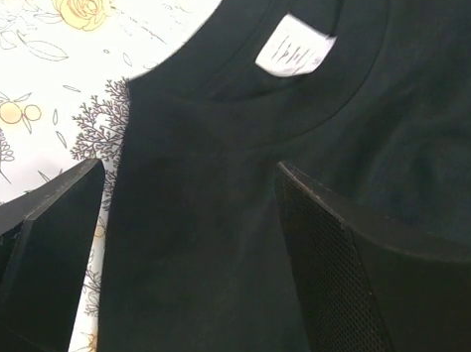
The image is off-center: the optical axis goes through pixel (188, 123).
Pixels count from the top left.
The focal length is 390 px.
<question>Express the location of the small white label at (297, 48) relative to the camera as a 3D vector in inches, with the axes being x forward, y left, z up.</question>
<answer>(8.3, -2.3, 1.6)</answer>
